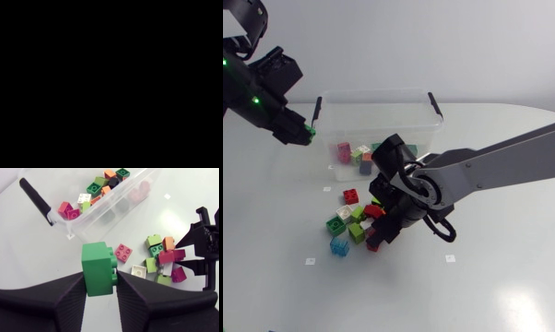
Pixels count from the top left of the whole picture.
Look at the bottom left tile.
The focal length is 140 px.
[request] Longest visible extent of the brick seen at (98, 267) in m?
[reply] 0.043 meters
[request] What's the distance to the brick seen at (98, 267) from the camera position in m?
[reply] 0.096 meters
